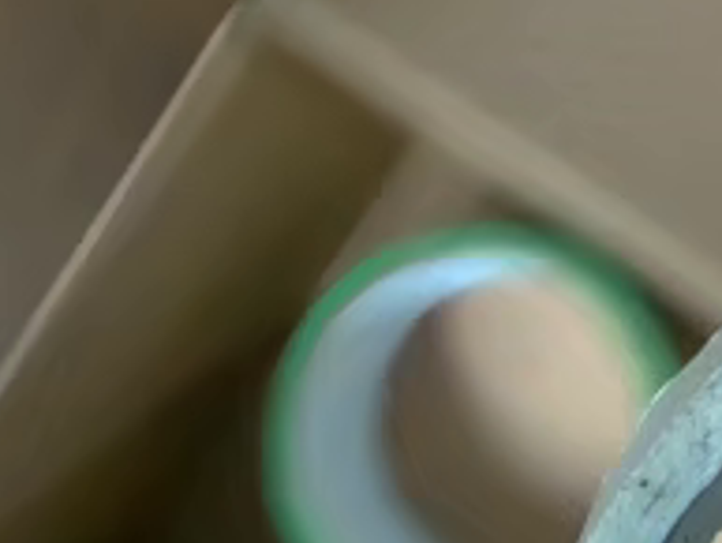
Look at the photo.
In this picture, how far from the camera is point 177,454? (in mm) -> 323 millimetres
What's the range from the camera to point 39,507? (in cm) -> 28.2 centimetres
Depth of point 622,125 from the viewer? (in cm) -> 23.0 centimetres
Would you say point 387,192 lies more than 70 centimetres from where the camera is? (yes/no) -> no
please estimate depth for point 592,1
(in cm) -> 25.6 centimetres
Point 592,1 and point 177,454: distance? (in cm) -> 15.5 centimetres
